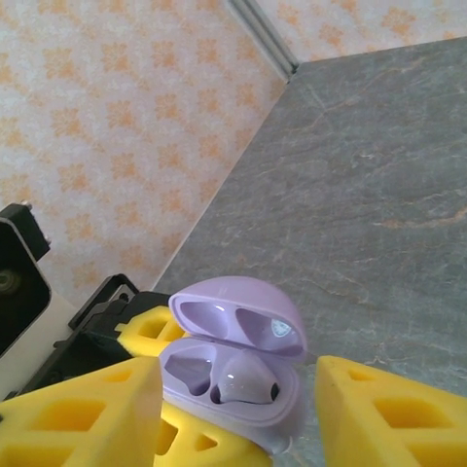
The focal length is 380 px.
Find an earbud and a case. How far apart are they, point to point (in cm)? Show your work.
Earbud: at (247, 379), depth ≈ 10.4 cm
Case: at (236, 318), depth ≈ 11.3 cm
Offset across the image ≈ 1.5 cm
Depth offset = 11.3 − 10.4 = 0.9 cm
Distance = √(offset across the image² + depth offset²) = √(1.5² + 0.9²) = 1.7 cm
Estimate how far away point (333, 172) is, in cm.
57.2
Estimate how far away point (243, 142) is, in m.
0.862
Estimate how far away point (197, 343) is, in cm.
12.0
